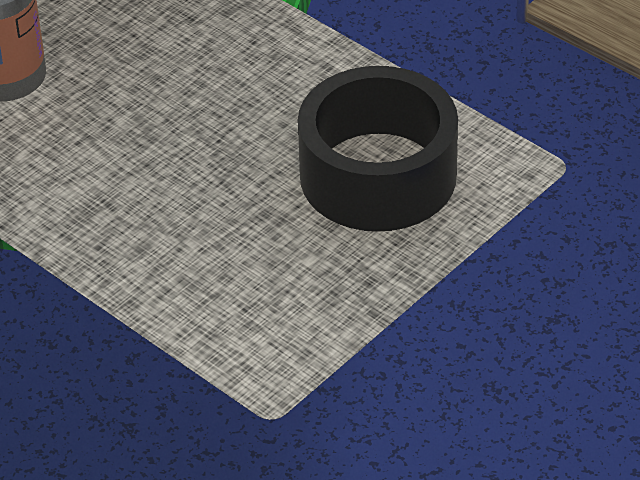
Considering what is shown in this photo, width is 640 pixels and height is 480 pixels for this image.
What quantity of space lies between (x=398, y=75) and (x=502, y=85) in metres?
1.47

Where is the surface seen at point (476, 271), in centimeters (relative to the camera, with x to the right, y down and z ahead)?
(18.0, 3.6, 269.8)

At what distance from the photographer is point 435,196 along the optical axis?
1.43 metres

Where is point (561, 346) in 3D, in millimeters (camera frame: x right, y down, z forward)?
(269, 119, 2616)

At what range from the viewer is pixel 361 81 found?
1458 mm

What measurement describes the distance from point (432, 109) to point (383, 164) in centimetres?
6.5

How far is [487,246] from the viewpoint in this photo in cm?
272.6

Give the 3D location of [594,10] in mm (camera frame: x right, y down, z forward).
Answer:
(350, -292, 2988)

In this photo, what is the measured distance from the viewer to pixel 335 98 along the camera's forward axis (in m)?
1.46

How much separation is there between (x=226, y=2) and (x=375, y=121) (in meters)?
0.17

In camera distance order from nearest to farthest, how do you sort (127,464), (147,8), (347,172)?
1. (347,172)
2. (147,8)
3. (127,464)

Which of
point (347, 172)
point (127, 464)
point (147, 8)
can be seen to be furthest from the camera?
point (127, 464)

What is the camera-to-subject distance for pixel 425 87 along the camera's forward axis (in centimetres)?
145.0

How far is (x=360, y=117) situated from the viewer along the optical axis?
4.855 ft

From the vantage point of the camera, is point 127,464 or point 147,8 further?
point 127,464

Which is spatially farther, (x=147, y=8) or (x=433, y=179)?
(x=147, y=8)

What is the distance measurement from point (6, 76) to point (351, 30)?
4.983 ft

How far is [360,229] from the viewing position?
1433mm

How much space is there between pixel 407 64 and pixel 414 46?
35 millimetres

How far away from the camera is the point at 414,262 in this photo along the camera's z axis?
1.41 metres

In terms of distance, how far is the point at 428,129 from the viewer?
146.6 cm

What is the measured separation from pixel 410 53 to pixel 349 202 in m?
1.56
